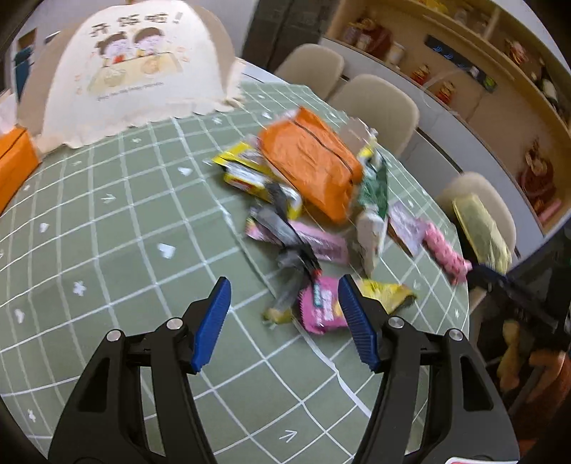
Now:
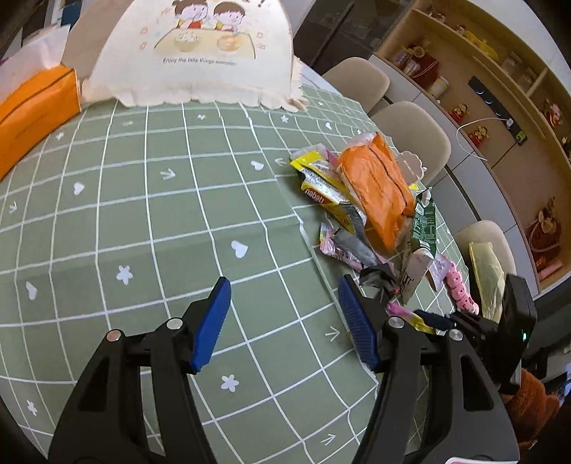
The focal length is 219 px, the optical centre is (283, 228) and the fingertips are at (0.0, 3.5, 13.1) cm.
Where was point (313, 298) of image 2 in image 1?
[245, 287]
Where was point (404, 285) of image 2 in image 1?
[363, 258]
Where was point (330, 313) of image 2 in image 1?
[267, 300]
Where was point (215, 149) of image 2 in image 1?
[148, 166]
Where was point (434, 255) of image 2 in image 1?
[386, 217]
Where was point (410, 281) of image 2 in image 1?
[366, 251]
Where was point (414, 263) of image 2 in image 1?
[362, 230]
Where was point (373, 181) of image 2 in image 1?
[303, 156]
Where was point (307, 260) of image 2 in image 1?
[235, 248]
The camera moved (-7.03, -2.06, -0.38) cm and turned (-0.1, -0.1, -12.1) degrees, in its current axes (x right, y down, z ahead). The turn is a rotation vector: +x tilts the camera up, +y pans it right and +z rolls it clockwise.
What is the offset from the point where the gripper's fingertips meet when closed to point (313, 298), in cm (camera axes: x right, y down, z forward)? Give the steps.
Same point in image 1: (245, 287)
Lens distortion: small
With the camera's turn undone = (245, 287) rotated by (0.1, 0.1, 12.1) degrees = (234, 277)
Shift in x = 234 - 313 = -79 px
Pixels from centre = 234 - 283 = -49 px
Depth = (focal length * move right - pixels from centre * move ahead) / shift = (219 * (-7.03) - (-49) * (-0.38)) / (-79) = (-1539.57 - 18.62) / (-79) = -1558.19 / (-79) = 19.7 cm
Right of the camera: about 2.9 cm
Down from the camera: about 6.7 cm
From the fingertips = (right, down, depth) - fingertips = (2.9, 6.7, 19.7) - (0.0, 3.5, 13.1) = (2.9, 3.2, 6.6) cm
Would closing now pinch that exact spot? no
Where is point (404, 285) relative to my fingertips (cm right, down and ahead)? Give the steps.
Same point in image 1: (363, 258)
Lens distortion: too large to triangulate
Estimated depth: about 23.4 cm
Right of the camera: about 15.0 cm
Down from the camera: about 7.1 cm
From the fingertips = (right, down, depth) - fingertips = (15.0, 7.1, 23.4) - (0.0, 3.5, 13.1) = (15.0, 3.6, 10.3) cm
Would closing now pinch that exact spot? no
